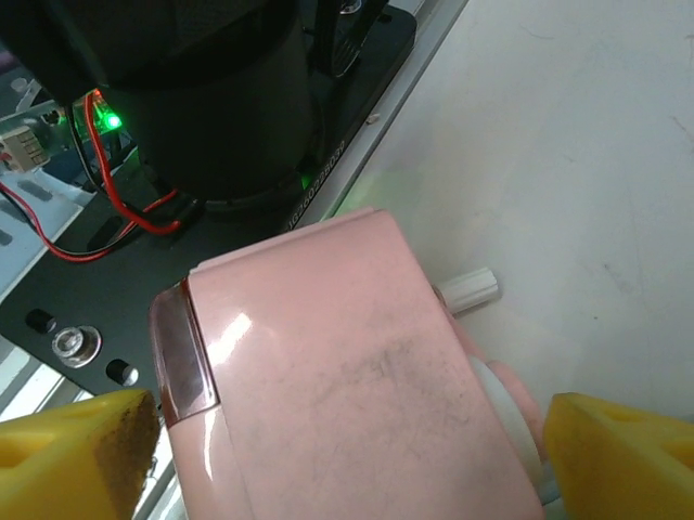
<question>Please give the three-axis offset from the jaws to the glossy pink case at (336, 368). Reply in plain English.</question>
<answer>In gripper coordinates, the offset from the fingertips to the glossy pink case is 0.3 cm to the left, 1.4 cm up and 0.2 cm back.</answer>
<question>For alignment with the small white knob, what lateral step should the arm take? Reply in plain English.</question>
<answer>Centering the tool tip on the small white knob calls for a sideways translation of 4.1 cm to the right.</answer>
<question>Report the depth value at the small white knob. Reply in plain English.</question>
<answer>Measured from the camera, the small white knob is 14.7 cm away.</answer>
